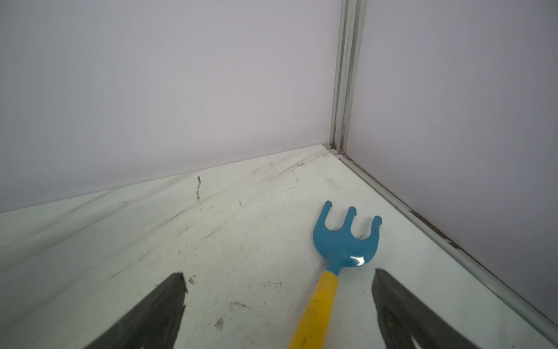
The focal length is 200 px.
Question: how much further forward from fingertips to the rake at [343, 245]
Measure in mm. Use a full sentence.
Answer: In the pointing direction, the distance still to close between the jaws and the rake at [343, 245] is 97mm.

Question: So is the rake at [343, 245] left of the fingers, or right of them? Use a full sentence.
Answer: The side of the gripper that the rake at [343, 245] is on is the right.

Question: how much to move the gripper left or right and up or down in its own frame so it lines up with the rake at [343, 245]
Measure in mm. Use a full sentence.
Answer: The in-plane displacement from the gripper axis to the rake at [343, 245] amounts to 74mm right and 77mm down.

